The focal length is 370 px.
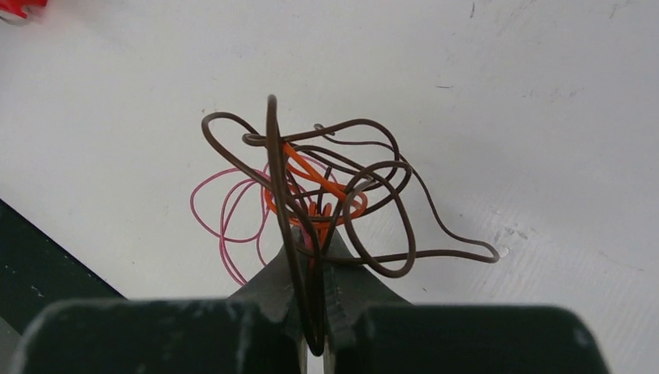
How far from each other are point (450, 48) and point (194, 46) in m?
0.269

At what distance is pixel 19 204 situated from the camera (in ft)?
1.566

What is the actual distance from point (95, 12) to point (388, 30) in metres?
0.370

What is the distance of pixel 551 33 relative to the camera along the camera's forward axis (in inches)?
11.89

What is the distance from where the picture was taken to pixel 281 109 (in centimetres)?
36.9

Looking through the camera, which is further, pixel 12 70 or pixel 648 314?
pixel 12 70

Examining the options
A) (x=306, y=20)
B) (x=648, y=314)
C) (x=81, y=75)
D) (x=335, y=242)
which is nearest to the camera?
(x=335, y=242)

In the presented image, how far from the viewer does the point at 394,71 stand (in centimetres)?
33.8

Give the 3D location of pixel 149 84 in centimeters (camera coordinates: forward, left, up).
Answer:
(42.0, 20.8, 11.8)

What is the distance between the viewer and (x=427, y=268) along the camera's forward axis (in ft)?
1.059

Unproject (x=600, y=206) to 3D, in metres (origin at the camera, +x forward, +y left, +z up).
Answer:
(0.287, -0.207, -0.015)

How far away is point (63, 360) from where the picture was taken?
0.029m

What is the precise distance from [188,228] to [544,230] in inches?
13.29

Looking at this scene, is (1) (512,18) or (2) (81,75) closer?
(1) (512,18)

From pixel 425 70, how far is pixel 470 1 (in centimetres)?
6.8

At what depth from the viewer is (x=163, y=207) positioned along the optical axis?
16.04 inches

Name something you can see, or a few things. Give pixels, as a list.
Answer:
- orange wire [311,172]
- thin red wire [224,208]

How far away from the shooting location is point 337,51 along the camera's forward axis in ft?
1.162
